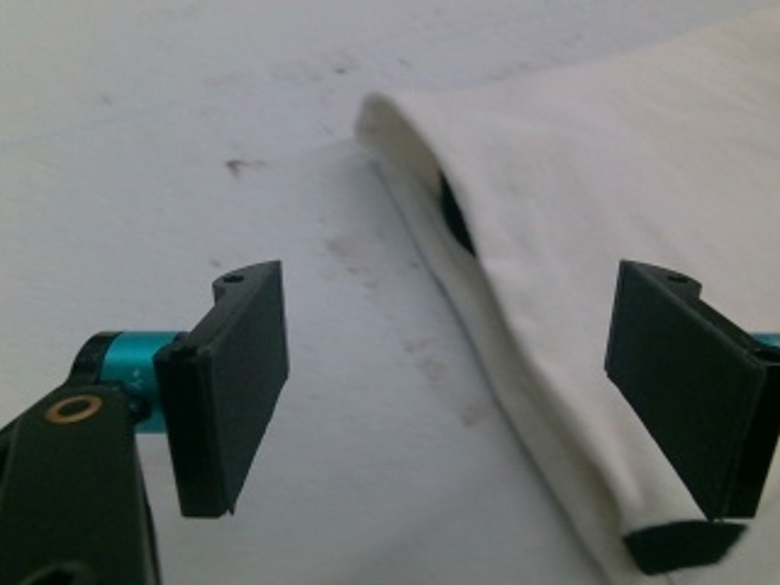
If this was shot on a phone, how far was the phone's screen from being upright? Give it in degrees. 54
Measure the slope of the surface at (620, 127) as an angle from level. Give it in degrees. 0
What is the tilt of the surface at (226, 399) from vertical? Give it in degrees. 15
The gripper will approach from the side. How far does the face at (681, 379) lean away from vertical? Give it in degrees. 3
